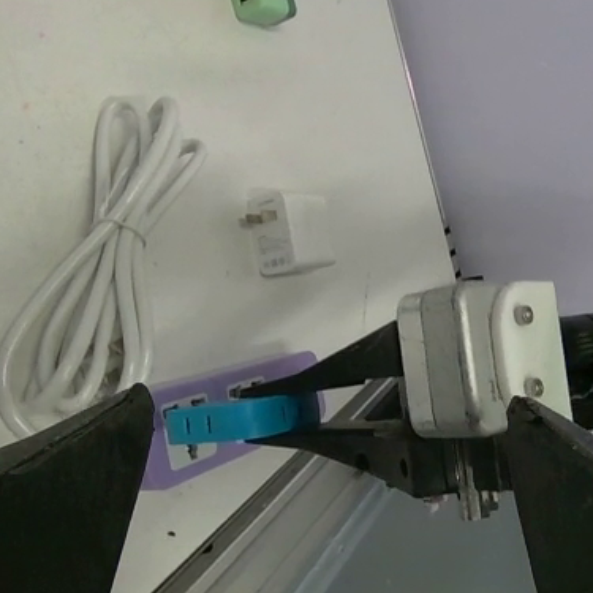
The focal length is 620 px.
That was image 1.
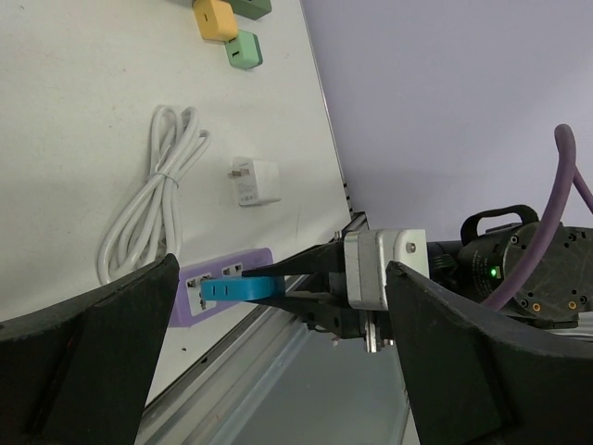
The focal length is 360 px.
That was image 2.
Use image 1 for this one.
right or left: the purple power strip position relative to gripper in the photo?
Left

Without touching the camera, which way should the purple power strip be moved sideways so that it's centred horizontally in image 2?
Right

